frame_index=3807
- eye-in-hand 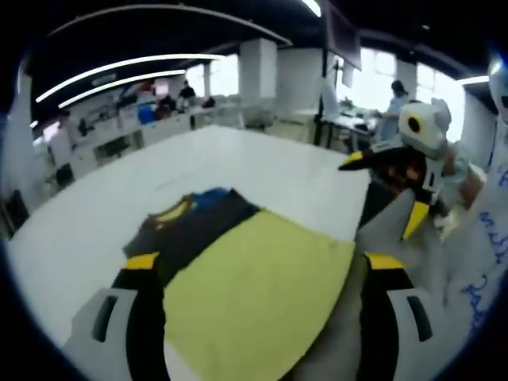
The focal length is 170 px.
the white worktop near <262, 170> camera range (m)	0.60
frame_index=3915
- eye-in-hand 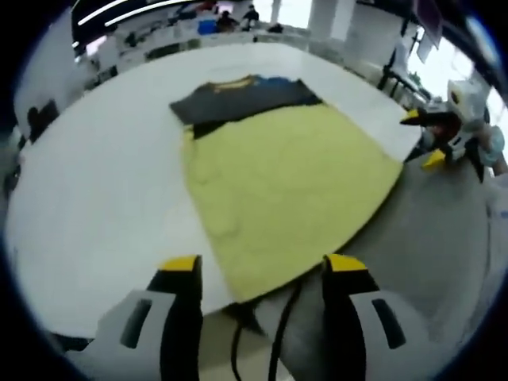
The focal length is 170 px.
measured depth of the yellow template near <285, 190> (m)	0.21
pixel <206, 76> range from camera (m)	0.42
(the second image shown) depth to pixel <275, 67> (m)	0.51
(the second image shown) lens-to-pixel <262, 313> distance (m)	0.13
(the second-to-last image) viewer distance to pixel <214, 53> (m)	4.14
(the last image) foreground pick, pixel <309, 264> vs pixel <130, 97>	pixel <309, 264>
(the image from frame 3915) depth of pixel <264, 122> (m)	0.28
